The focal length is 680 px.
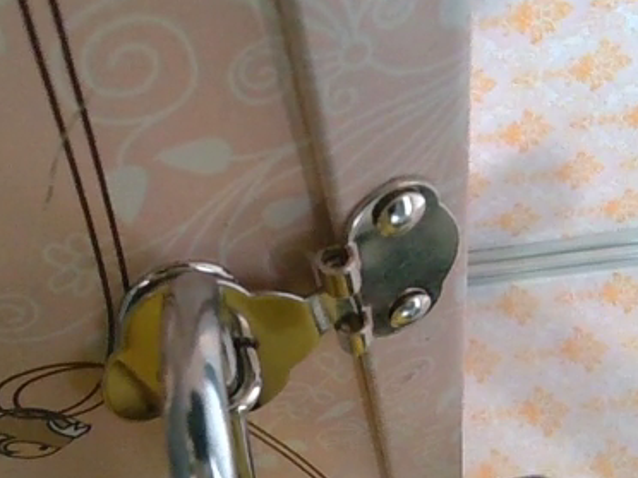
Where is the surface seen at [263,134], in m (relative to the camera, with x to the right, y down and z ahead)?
(-0.005, -0.009, 0.060)

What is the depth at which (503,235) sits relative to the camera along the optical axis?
0.87 meters

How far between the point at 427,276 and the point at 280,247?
0.060ft

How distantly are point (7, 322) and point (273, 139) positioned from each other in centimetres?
3.2

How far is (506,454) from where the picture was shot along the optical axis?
0.76m

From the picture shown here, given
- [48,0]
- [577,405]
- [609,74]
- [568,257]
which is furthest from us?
[568,257]

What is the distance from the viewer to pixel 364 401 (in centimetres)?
9.6

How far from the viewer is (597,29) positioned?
0.65 meters

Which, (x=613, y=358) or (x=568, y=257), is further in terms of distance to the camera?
(x=568, y=257)

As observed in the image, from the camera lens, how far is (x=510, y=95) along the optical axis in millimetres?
701

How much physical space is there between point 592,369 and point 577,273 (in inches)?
5.25

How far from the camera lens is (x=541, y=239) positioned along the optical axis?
879 millimetres

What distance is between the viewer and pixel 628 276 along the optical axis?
868mm

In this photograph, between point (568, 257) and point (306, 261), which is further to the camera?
point (568, 257)

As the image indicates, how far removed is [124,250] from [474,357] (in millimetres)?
811

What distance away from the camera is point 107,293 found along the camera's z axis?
0.219ft

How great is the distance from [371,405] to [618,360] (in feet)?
2.60

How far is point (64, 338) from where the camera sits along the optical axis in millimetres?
69

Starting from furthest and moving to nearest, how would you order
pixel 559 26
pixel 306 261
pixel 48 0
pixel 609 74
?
pixel 609 74 → pixel 559 26 → pixel 306 261 → pixel 48 0

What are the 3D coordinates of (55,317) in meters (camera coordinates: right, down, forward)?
(-0.027, 0.008, 0.066)

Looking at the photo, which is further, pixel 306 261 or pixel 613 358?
pixel 613 358

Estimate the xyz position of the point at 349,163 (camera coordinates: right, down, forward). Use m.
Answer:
(0.003, -0.007, 0.064)

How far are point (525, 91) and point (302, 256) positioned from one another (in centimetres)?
67.7
